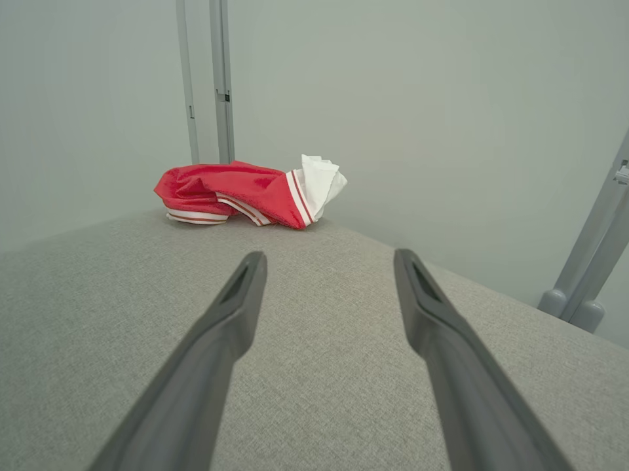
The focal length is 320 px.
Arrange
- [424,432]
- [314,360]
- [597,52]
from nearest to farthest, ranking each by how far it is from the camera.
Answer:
[424,432] → [314,360] → [597,52]

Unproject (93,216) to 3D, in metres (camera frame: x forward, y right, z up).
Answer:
(0.762, -0.523, 0.045)

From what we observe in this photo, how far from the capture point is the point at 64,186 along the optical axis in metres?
0.707

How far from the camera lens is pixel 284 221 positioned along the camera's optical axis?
1.823 ft

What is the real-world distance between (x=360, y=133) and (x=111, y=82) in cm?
57.9

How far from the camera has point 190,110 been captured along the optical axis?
0.914 m

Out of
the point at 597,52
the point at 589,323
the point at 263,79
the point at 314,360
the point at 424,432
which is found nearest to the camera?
the point at 424,432

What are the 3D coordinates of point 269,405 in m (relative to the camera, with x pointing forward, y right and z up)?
(0.259, -0.036, -0.138)

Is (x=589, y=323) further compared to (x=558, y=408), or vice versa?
(x=589, y=323)

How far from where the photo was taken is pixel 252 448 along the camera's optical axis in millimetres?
227

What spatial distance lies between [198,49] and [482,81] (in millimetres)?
731

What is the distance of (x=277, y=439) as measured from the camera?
23.3 centimetres

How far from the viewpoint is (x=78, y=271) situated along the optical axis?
0.408m

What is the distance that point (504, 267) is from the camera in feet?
1.964

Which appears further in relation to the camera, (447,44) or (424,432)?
(447,44)

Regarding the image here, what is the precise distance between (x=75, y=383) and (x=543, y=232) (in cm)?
66.1

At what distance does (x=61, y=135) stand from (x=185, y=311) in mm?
598

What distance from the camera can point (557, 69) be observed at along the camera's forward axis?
453 millimetres

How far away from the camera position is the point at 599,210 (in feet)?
1.560

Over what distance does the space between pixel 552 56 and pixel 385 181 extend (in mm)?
345

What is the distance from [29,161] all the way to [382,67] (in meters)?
0.735

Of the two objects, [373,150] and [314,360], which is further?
[373,150]

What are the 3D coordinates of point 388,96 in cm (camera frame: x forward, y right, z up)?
(62.9, 14.6, 27.3)
